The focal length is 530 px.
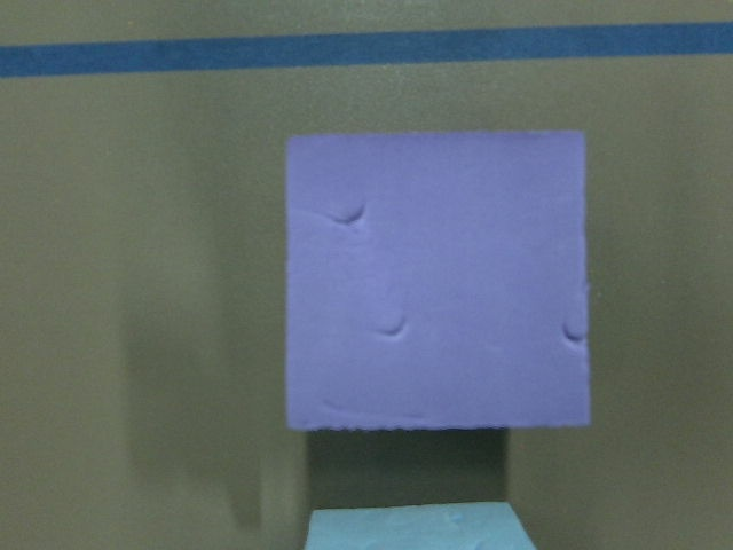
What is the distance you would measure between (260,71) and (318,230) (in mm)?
86

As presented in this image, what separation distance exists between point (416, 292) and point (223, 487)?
0.334 ft

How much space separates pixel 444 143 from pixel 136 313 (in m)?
0.113

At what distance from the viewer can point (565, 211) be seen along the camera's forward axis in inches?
4.17

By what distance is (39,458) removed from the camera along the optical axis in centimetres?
16.6

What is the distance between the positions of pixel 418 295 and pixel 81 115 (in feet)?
0.428

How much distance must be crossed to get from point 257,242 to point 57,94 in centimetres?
8.0

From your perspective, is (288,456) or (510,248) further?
(288,456)

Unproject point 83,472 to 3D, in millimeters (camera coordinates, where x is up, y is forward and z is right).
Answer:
(-62, 166, -88)

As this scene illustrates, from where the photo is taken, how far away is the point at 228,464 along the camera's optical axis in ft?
0.542

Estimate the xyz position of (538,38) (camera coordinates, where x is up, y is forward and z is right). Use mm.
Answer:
(74, 167, 55)

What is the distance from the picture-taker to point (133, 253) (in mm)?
167

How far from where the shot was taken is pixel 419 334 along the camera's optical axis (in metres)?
0.106

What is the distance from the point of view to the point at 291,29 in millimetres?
168

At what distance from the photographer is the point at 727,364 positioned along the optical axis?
16.4 cm

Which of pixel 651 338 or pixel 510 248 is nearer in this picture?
pixel 510 248

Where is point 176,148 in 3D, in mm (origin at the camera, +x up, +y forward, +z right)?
(40, 168, -59)

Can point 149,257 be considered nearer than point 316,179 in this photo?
No

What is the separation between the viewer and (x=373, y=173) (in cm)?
10.7

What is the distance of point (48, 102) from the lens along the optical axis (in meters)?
0.168

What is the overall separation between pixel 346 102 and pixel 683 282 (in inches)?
4.70
